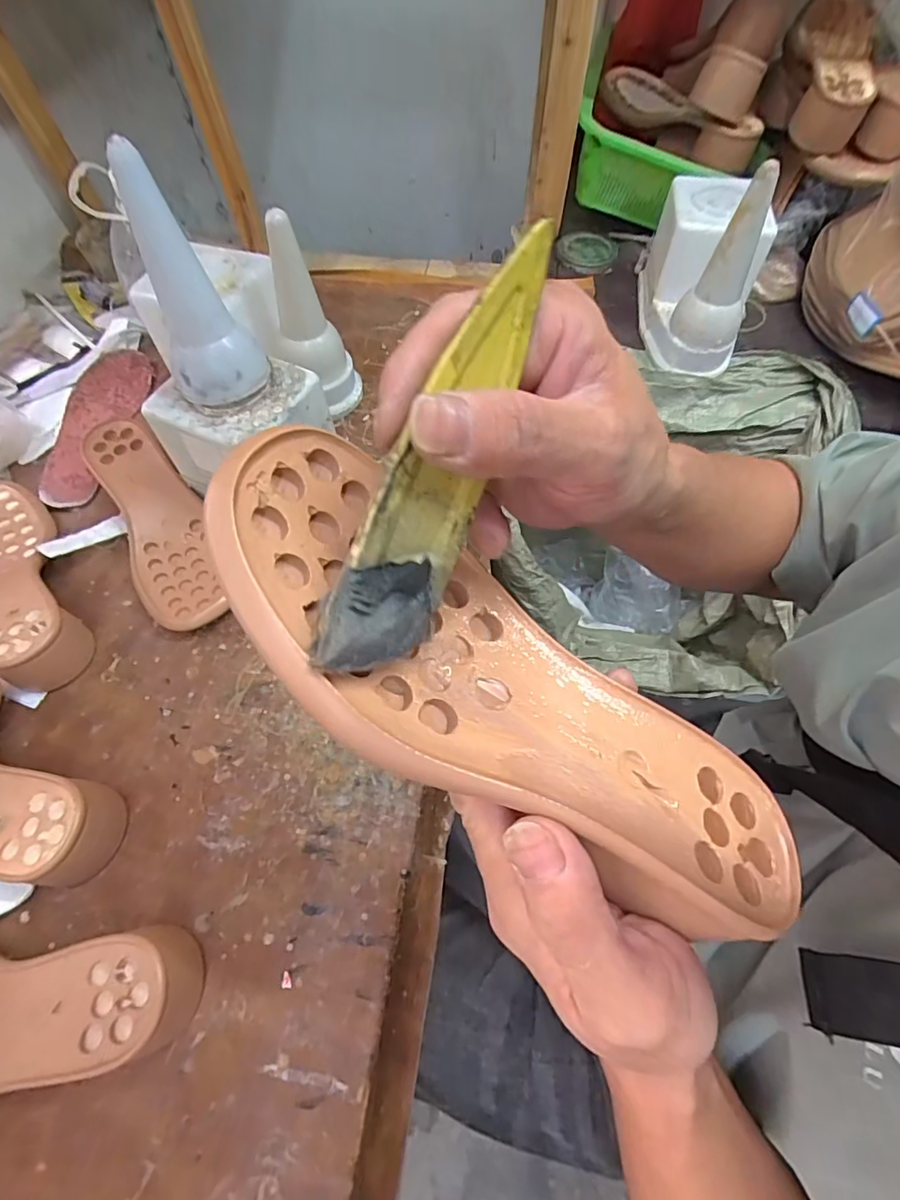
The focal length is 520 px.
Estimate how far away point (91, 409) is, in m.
0.553
